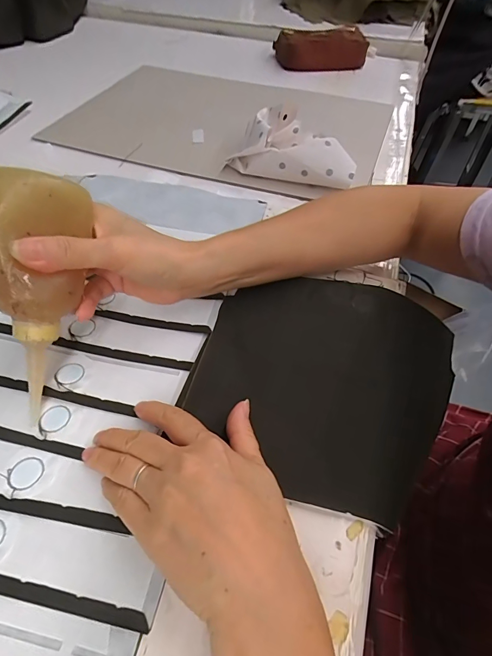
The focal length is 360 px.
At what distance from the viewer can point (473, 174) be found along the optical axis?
1.628m

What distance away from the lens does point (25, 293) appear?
0.240 m

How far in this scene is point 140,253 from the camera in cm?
26.0

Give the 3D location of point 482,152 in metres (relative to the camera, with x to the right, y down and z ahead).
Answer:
(1.004, -0.744, 1.537)

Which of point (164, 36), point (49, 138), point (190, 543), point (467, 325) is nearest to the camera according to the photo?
point (190, 543)

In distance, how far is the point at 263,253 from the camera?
30.1cm

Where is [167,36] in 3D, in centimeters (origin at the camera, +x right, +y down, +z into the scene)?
(-18.5, -68.9, 85.4)

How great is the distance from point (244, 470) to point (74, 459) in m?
0.130

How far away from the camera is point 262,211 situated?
0.457m

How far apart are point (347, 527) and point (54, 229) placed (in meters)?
0.277

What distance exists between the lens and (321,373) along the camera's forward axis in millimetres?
297

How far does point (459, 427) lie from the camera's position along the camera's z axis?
19.07 inches

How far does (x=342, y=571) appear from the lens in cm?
22.1

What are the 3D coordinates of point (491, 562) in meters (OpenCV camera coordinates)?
(0.180, 0.172, 0.266)

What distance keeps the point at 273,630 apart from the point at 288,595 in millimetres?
15

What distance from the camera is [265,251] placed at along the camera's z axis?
301 millimetres

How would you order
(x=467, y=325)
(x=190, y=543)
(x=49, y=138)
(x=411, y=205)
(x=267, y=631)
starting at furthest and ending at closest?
1. (x=467, y=325)
2. (x=49, y=138)
3. (x=411, y=205)
4. (x=190, y=543)
5. (x=267, y=631)

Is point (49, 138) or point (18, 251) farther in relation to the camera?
point (49, 138)

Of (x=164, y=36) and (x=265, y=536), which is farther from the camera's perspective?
(x=164, y=36)

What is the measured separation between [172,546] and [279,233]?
9.32 inches

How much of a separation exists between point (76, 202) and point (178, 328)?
5.19 inches

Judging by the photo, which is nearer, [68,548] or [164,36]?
[68,548]

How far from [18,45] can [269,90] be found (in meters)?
0.603
